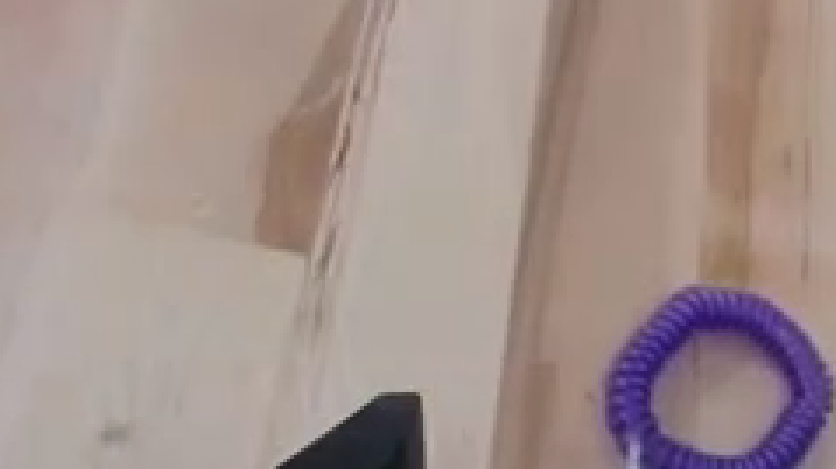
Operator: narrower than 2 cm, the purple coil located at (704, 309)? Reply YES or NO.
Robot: NO
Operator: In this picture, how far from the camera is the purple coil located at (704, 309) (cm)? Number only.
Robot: 25.3
